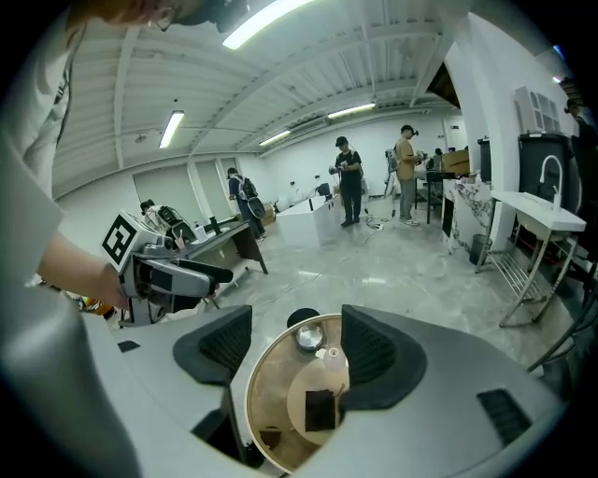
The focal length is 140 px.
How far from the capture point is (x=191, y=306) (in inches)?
7.25

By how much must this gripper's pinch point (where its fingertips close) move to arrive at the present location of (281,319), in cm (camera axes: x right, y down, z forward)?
(-11.1, 66.3, 101.5)

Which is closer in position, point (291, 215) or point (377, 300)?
point (377, 300)

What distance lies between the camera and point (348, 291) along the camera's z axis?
1.224 meters

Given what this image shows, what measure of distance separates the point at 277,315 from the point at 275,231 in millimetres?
2564

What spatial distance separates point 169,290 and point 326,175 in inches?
216.47

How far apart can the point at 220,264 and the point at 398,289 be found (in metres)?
2.039

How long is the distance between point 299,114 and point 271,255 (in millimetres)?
3665

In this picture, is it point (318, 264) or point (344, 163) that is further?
point (344, 163)

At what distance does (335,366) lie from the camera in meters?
0.355

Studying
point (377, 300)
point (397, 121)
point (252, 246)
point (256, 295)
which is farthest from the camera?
point (397, 121)

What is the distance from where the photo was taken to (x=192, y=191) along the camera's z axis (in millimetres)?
3736

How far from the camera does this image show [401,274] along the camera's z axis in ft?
3.931

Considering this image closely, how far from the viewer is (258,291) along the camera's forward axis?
5.100 ft

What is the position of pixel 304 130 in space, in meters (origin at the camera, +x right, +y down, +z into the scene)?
(0.295, -3.578, 4.040)

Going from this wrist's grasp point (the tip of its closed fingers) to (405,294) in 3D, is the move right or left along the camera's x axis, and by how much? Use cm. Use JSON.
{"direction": "right", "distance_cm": 95.2}

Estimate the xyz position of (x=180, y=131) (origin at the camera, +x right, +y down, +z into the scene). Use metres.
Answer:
(-2.580, -2.401, 2.191)

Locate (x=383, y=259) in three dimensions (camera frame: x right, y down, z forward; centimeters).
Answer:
(103.9, 25.6, 149.6)

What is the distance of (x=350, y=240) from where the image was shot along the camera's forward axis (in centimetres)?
213.2

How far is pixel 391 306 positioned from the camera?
931 mm

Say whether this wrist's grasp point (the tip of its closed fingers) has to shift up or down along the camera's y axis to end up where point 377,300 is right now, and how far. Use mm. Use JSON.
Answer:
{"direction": "down", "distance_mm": 477}

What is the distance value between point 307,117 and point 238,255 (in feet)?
14.219

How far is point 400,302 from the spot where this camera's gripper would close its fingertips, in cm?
128.8

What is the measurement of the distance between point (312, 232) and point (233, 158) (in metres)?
4.808

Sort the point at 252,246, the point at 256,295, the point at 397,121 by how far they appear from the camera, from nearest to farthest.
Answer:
the point at 256,295, the point at 252,246, the point at 397,121

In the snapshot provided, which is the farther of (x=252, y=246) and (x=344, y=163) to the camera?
(x=344, y=163)

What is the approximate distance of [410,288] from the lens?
1.007 meters
